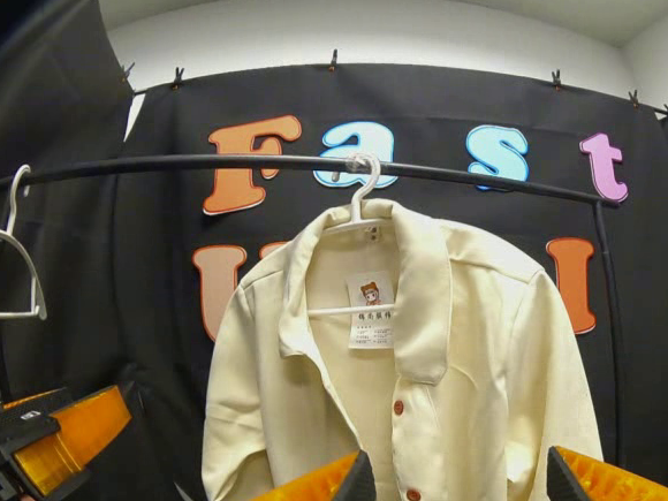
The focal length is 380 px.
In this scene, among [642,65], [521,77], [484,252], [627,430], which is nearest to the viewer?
[484,252]

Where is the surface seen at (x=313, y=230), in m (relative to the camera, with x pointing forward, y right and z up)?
(0.412, -0.023, 0.025)

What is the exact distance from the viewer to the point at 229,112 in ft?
3.802

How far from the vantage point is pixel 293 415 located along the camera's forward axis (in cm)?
36.7

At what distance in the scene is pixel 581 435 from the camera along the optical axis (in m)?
0.248

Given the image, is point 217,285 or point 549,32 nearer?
point 217,285

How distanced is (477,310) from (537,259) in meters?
0.696

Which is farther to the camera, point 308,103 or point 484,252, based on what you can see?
point 308,103

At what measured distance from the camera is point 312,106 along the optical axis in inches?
44.80

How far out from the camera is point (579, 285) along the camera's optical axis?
2.768 ft

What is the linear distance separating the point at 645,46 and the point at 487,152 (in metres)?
2.088

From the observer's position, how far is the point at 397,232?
0.363 m

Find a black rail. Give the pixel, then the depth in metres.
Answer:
[265,161], 0.417 metres

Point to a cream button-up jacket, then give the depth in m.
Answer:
(449, 384), 0.309 m

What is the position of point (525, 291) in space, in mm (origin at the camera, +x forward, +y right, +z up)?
(311, 180, -43)

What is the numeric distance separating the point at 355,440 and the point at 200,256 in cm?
79.2

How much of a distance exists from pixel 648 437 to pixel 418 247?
115.4 centimetres

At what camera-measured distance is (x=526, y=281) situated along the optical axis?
317 mm

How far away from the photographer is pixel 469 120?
105.2 centimetres
